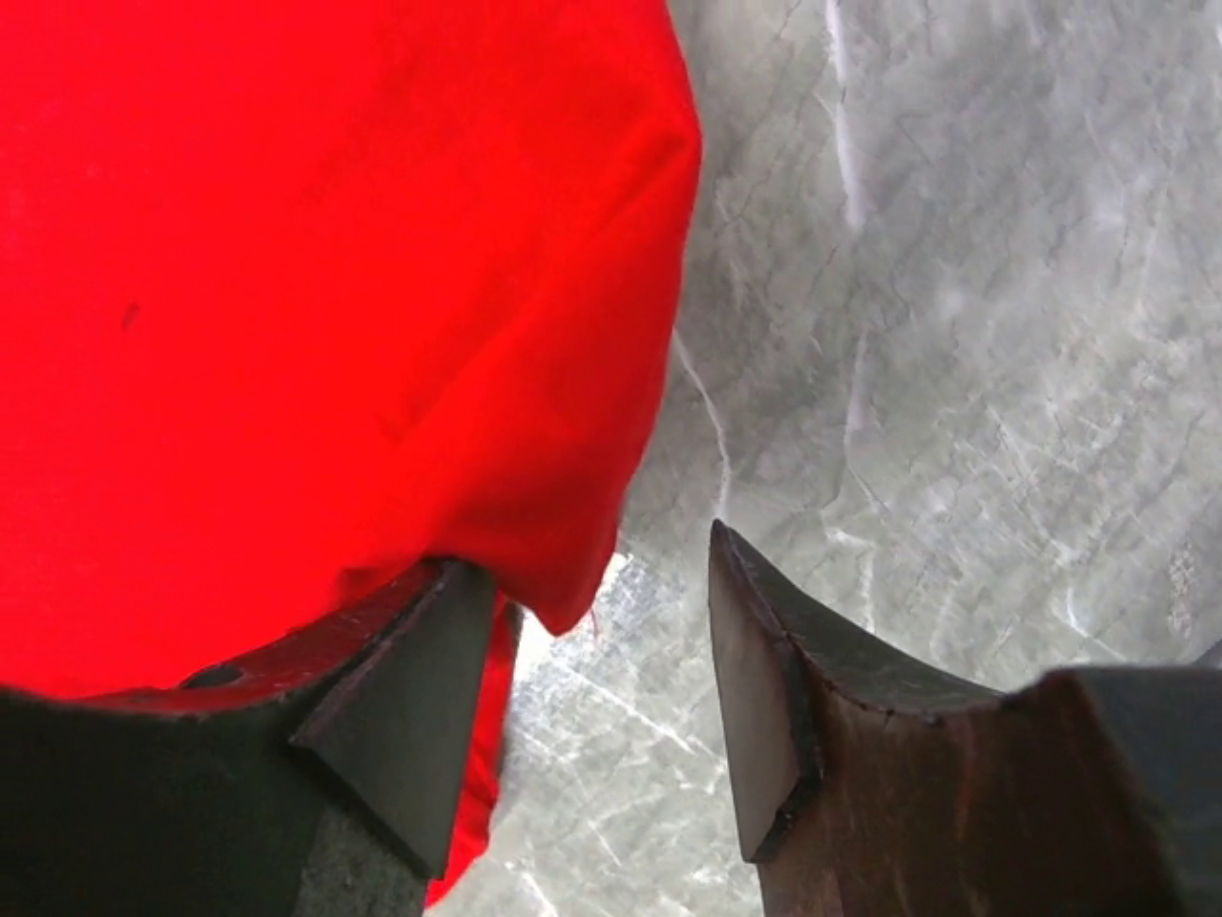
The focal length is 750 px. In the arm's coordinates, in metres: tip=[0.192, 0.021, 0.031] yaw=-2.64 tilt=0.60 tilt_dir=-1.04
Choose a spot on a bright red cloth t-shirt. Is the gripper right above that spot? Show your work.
Bright red cloth t-shirt: at (340, 258)
Going straight down, the gripper lands at: (602, 534)
Error right in the image ≈ -0.055 m
Error up in the image ≈ 0.055 m
Image right, in the arm's axes = (cos(yaw), sin(yaw)) = (cos(-2.64), sin(-2.64)) = (-0.877, -0.481)
Image up, in the arm's axes = (-sin(yaw), cos(yaw)) = (0.481, -0.877)
Move = error right × image right + error up × image up = -0.055 × (-0.877, -0.481) + 0.055 × (0.481, -0.877) = (0.075, -0.022) m
New position = tip + move = (0.192, 0.021) + (0.075, -0.022) = (0.267, -0.001) m
Distance to move = √(0.075² + (-0.022)²) = 0.078 m
Lined up (within 0.02 m)? 0.078 ≥ 0.02, so no
